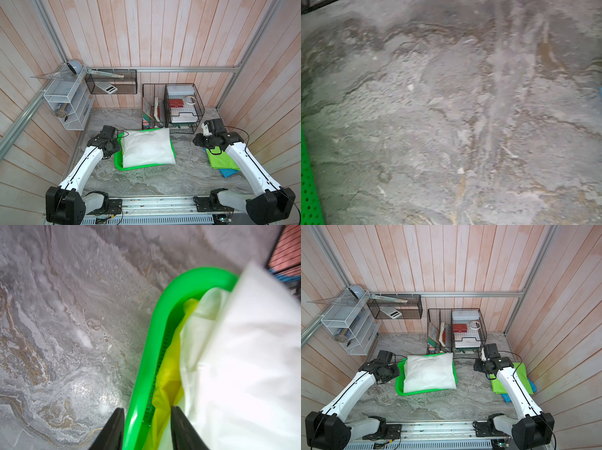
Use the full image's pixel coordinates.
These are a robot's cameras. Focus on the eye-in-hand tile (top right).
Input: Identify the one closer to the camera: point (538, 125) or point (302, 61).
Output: Point (538, 125)
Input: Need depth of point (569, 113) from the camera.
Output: 25.4 cm
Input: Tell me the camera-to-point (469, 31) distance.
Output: 27.1 cm
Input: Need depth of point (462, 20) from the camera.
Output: 27.2 cm
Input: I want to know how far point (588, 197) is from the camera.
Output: 24.9 cm
